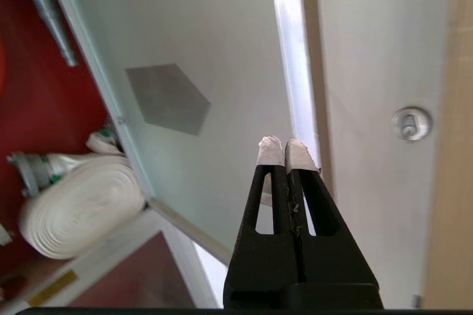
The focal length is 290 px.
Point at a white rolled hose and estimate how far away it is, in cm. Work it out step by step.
Location: (81, 204)
Endpoints: (62, 179), (103, 238)
Size in the image = √((103 - 62)² + (238 - 179)²) = 72 px
Real size ≈ 18.1 cm
Distance = focal length · real size / size in the image = 290 · 18.1 / 72 = 72.9 cm
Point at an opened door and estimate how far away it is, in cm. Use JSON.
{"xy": [196, 113], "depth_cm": 45.5}
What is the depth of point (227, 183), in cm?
49.2
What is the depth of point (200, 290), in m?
0.96
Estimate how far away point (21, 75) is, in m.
0.64
